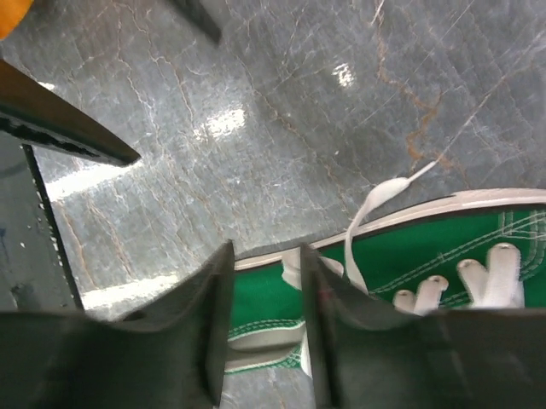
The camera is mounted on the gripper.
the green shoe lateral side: Right.
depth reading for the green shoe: 17.1 cm.
